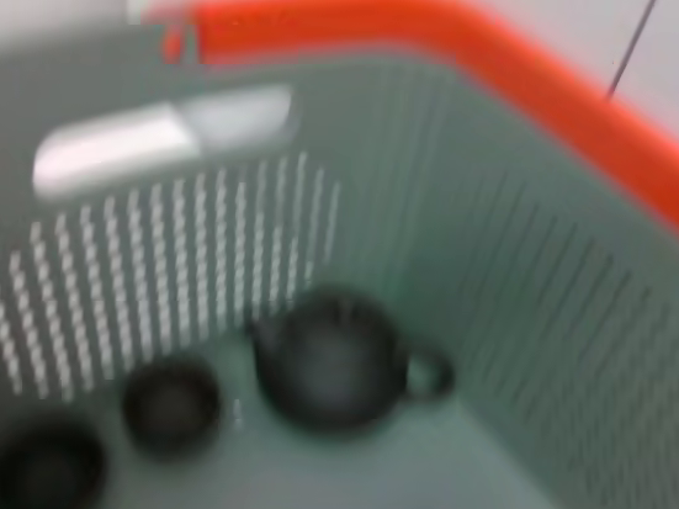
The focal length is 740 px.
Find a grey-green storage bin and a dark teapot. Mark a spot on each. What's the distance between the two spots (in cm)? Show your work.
Grey-green storage bin: pixel (424, 164), depth ~ 39.9 cm
Dark teapot: pixel (332, 358), depth ~ 40.7 cm
Gap across the image ~ 11.6 cm
Depth gap = 40.7 - 39.9 = 0.8 cm
Distance = sqrt(gap across the image**2 + depth gap**2) = sqrt(11.6**2 + 0.8**2) = 11.6 cm
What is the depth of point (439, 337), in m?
0.443
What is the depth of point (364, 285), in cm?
45.3
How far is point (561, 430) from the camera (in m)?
0.388
